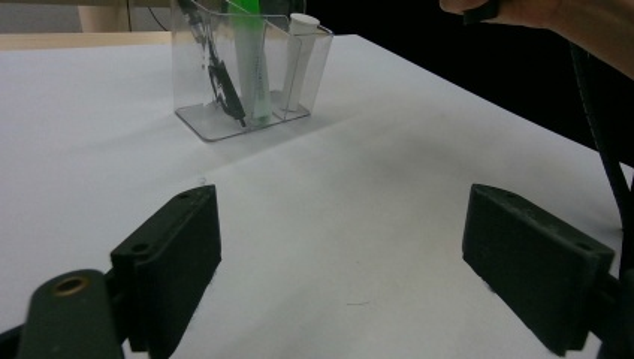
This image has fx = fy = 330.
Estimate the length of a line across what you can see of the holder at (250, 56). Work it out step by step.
Real size: about 13.2 cm
Opposite edges: (172, 71), (322, 71)
Apparent size = 322 - 172 = 150 px
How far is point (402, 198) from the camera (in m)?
0.273
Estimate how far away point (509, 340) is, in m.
0.190
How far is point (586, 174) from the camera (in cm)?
40.3
